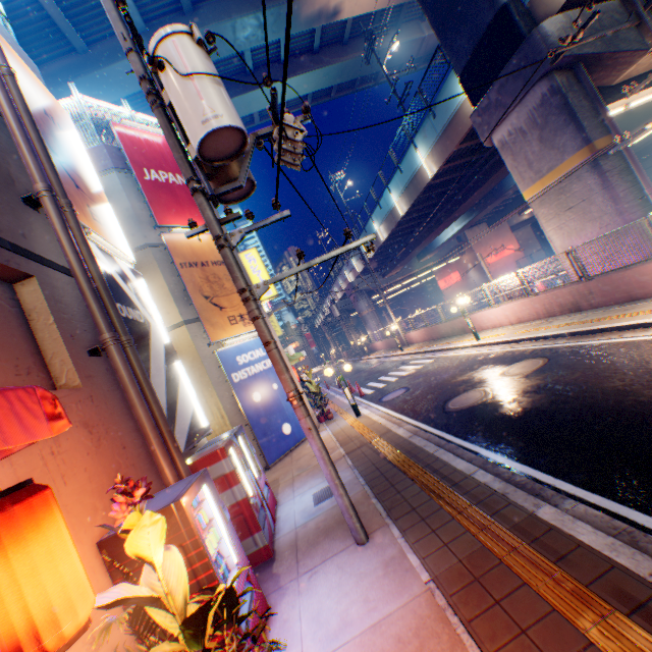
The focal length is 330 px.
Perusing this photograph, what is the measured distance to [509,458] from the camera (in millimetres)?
5531

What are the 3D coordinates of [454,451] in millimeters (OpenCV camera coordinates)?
(2624, 2561, 6637)

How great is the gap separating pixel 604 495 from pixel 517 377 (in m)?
5.59

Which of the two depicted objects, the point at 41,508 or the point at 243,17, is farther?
the point at 243,17

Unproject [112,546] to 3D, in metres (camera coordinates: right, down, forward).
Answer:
(-2.17, 2.24, 3.32)

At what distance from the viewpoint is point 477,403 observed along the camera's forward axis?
8.59 meters

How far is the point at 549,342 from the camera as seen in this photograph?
10719mm

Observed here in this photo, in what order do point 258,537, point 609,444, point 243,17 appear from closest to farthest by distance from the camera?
point 609,444 < point 258,537 < point 243,17

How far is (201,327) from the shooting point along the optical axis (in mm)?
11477

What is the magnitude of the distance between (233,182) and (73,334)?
3.27 m

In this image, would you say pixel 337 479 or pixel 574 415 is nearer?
pixel 337 479

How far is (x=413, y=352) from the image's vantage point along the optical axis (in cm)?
2283

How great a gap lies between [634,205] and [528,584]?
12961 mm

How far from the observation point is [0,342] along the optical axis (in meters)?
3.66

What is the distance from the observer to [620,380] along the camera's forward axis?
20.7 feet

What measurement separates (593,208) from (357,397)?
12558 mm

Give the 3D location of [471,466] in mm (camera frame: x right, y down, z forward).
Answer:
(2434, 2348, 5465)

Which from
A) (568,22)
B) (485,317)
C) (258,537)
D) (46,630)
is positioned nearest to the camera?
(46,630)

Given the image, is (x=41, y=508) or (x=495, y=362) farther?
(x=495, y=362)

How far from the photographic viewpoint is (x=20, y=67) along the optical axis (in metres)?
6.71

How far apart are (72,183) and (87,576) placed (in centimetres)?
722

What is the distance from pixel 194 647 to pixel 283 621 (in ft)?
7.35

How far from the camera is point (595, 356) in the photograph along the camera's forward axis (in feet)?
26.2
